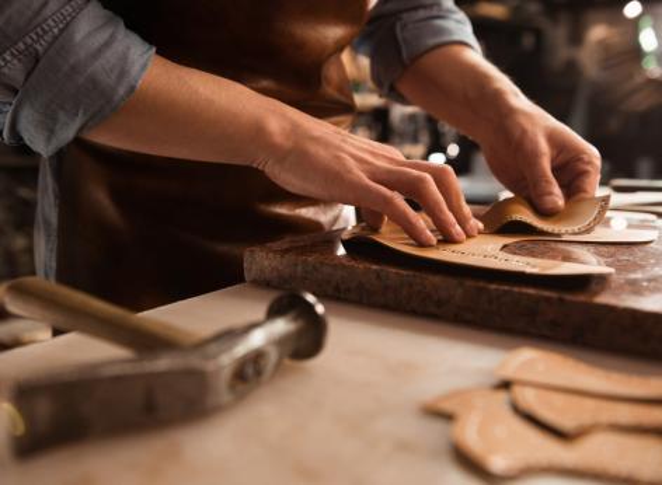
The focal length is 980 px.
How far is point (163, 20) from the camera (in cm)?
95.6
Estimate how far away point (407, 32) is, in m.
1.17
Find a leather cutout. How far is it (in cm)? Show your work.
Pixel: (497, 243)
Opposite edges: (348, 248), (657, 237)
Span in the image = sqrt((657 - 348)^2 + (248 - 237)^2) = 309 px
Real span: about 25.0 cm
Depth = focal length * real span / span in the image = 980 * 25.0 / 309 = 79.3 cm
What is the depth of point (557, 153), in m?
1.07
